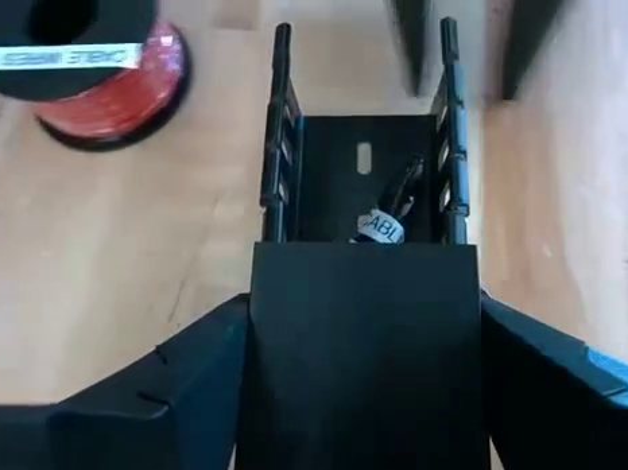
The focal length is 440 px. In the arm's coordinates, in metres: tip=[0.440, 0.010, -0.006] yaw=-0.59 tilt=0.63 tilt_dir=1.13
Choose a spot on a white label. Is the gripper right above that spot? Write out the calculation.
White label: pixel (35, 58)
Spot straight below the gripper: (371, 317)
Gap right in the picture: about -0.106 m
Gap up in the picture: about 0.082 m
Picture right, in the arm's axes = (cos(yaw), sin(yaw)) = (cos(-0.59), sin(-0.59)) = (0.831, -0.556)
Picture up, in the arm's axes = (-sin(yaw), cos(yaw)) = (0.556, 0.831)
Move = gap right * picture right + gap up * picture up = -0.106 * (0.831, -0.556) + 0.082 * (0.556, 0.831) = (-0.042, 0.127) m
Goal = tip + move = (0.440, 0.010) + (-0.042, 0.127) = (0.398, 0.137) m
Distance to move = sqrt((-0.042)^2 + 0.127^2) = 0.134 m
Lined up (within 0.02 m)? 0.134 >= 0.02, so no
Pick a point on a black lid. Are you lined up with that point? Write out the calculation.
Black lid: pixel (11, 22)
Spot straight below the gripper: (371, 317)
Gap right in the picture: about -0.117 m
Gap up in the picture: about 0.097 m
Picture right, in the arm's axes = (cos(yaw), sin(yaw)) = (cos(-0.59), sin(-0.59)) = (0.831, -0.556)
Picture up, in the arm's axes = (-sin(yaw), cos(yaw)) = (0.556, 0.831)
Move = gap right * picture right + gap up * picture up = -0.117 * (0.831, -0.556) + 0.097 * (0.556, 0.831) = (-0.043, 0.146) m
Goal = tip + move = (0.440, 0.010) + (-0.043, 0.146) = (0.397, 0.156) m
Distance to move = sqrt((-0.043)^2 + 0.146^2) = 0.152 m
Lined up (within 0.02 m)? 0.152 >= 0.02, so no
